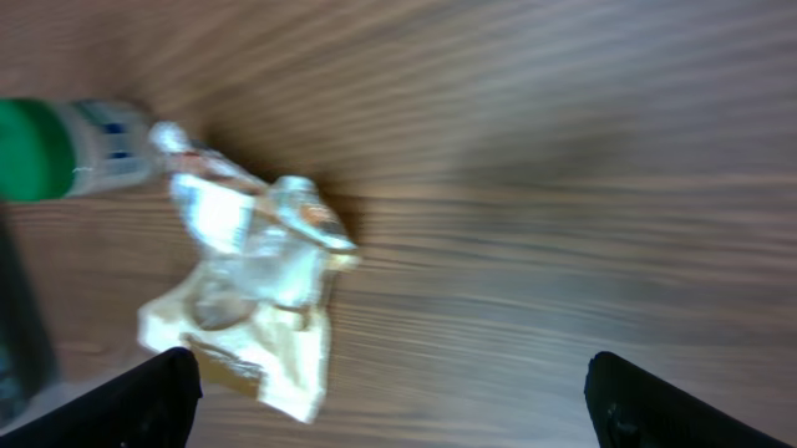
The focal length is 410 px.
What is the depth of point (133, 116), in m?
0.305
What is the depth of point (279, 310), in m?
0.292
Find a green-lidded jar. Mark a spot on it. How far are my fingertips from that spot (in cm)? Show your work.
Where the fingertips would meet: at (394, 370), depth ≈ 9.5 cm
Green-lidded jar: at (79, 151), depth ≈ 26.1 cm
Forward = object depth - fingertip depth = 26.1 - 9.5 = 16.6 cm
Right of the fingertips ≈ -20.6 cm
Down from the fingertips ≈ -8.1 cm
Total distance = √(forward² + right² + down²) = √(16.6² + (-20.6)² + (-8.1)²) = 27.7 cm
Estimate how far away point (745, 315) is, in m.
0.194
